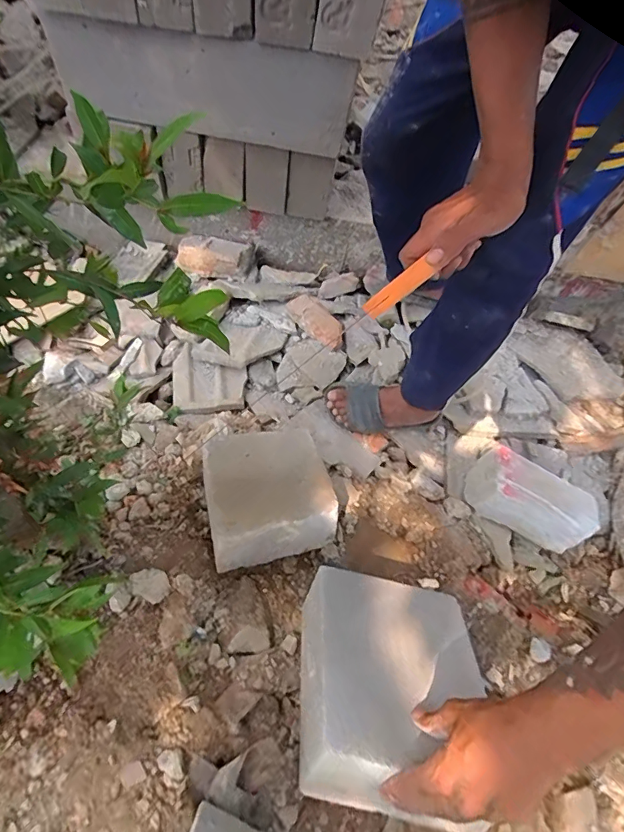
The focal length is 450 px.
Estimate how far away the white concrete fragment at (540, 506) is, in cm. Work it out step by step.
Edge pixels: (470, 468), (592, 536)
Actual size ≈ 25.9 cm
Size in pixels = √((592 − 470)² + (536 − 468)²) = 140 px
Distance = focal length × actual size / size in pixels = 450 × 25.9 / 140 = 83.2 cm
